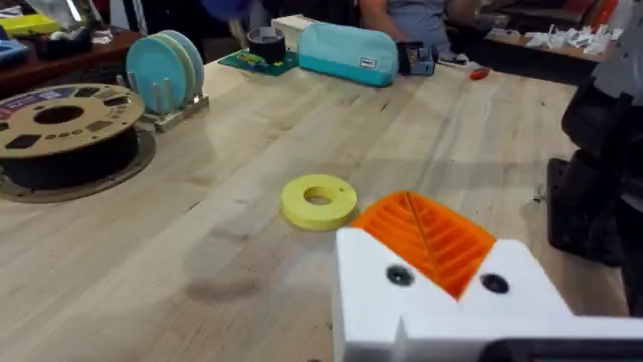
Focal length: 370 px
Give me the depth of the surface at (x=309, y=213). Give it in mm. Estimated at 408 mm.
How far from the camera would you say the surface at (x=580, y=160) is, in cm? 41 cm.
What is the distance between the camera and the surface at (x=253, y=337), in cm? Maybe 30 cm.
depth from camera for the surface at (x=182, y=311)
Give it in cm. 32 cm.
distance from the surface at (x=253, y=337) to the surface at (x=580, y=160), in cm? Around 40 cm.
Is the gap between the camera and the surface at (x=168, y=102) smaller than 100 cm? Yes.
